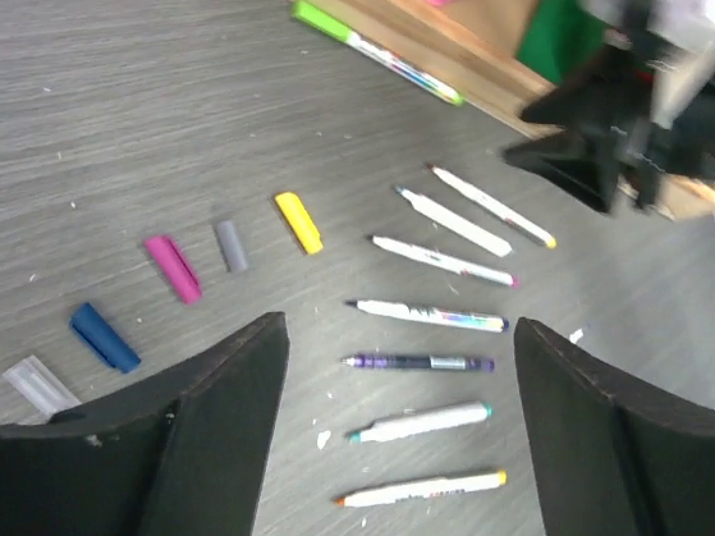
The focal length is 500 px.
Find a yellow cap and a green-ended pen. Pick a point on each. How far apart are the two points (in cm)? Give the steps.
Yellow cap: pixel (292, 207), depth ≈ 31.7 cm
Green-ended pen: pixel (306, 10), depth ≈ 33.5 cm
Offset across the image ≈ 13.5 cm
Depth offset = 33.5 - 31.7 = 1.8 cm
Straight-line distance = √(offset across the image² + depth offset²) = √(13.5² + 1.8²) = 13.6 cm
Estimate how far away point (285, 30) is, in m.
0.339
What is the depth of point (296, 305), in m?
0.321
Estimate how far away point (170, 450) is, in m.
0.076
